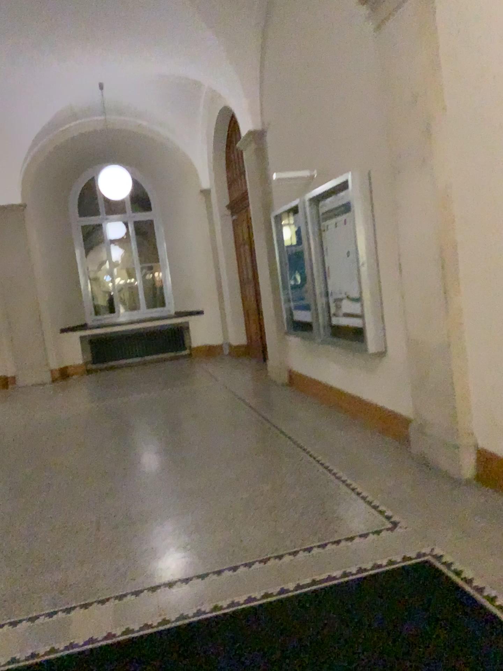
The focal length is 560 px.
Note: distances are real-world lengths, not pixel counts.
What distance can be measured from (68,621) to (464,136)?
10.8 ft

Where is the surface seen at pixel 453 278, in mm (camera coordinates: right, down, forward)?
(1272, -315, 3496)

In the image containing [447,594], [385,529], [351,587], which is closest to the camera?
[447,594]

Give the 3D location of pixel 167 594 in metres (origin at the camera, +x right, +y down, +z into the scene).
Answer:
(-0.40, 1.29, 2.69)

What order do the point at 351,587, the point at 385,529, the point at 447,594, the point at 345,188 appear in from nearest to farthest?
the point at 447,594 → the point at 351,587 → the point at 385,529 → the point at 345,188

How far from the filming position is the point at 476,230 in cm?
327

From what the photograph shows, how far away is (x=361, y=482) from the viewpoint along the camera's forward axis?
3.82 metres

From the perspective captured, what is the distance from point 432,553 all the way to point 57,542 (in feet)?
7.21

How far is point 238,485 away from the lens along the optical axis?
406cm

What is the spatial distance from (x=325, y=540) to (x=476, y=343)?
1496 mm

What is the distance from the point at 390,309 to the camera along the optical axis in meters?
4.47

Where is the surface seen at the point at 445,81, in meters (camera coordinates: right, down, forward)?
(1.17, -1.48, 3.34)

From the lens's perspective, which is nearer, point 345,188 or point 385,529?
point 385,529

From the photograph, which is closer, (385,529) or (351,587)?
(351,587)

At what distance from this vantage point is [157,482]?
4293 mm

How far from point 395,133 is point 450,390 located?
1.74m

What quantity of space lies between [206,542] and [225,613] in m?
0.72

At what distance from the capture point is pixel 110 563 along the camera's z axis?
309 centimetres

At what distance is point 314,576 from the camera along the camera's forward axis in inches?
106

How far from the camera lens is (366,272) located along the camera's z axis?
4695mm

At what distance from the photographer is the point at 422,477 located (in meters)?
3.78

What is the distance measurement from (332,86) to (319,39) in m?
0.53
